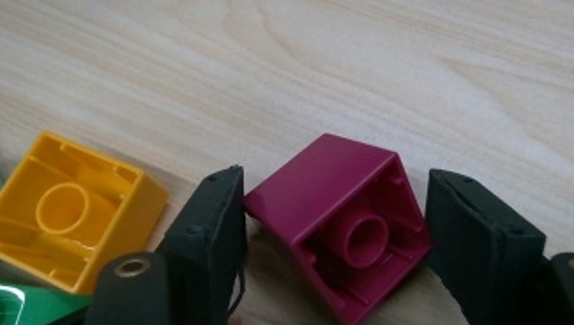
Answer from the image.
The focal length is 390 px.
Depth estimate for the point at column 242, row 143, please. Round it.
About 0.12 m.
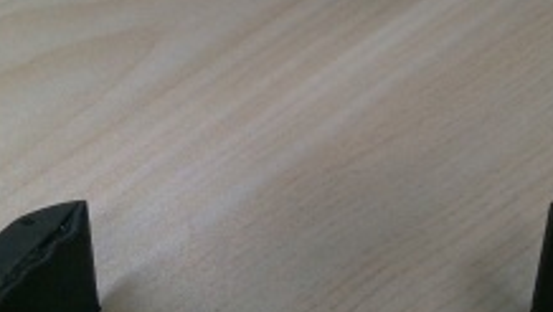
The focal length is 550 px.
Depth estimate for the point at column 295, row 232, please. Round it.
About 0.11 m.
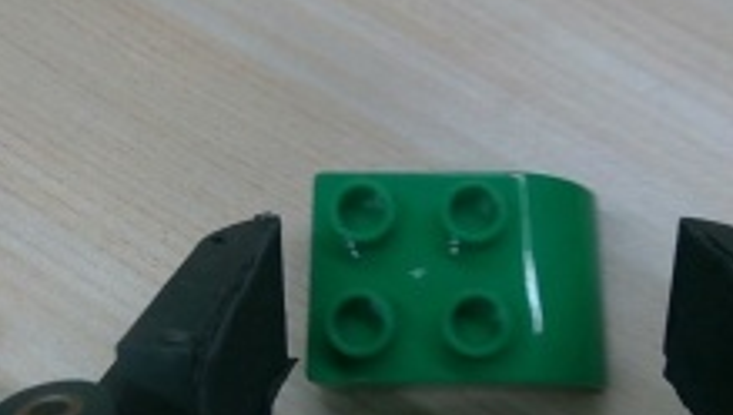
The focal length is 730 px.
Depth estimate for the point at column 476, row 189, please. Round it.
About 0.11 m.
